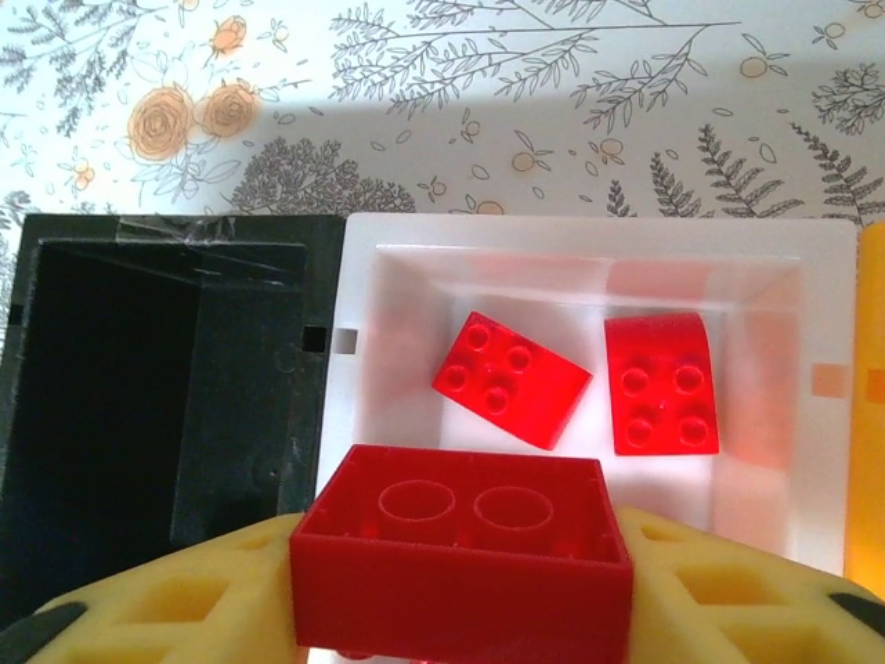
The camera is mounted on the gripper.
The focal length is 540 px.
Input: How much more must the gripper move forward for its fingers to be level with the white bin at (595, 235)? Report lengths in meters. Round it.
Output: about 0.06 m
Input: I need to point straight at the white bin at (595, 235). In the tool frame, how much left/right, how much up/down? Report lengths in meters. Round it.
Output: 0.04 m right and 0.04 m up
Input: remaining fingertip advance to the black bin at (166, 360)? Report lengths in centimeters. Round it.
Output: about 14 cm
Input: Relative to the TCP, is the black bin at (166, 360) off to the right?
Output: no
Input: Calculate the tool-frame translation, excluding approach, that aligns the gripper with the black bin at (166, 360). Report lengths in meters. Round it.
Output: 0.12 m left and 0.04 m down
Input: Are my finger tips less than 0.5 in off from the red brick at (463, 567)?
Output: no
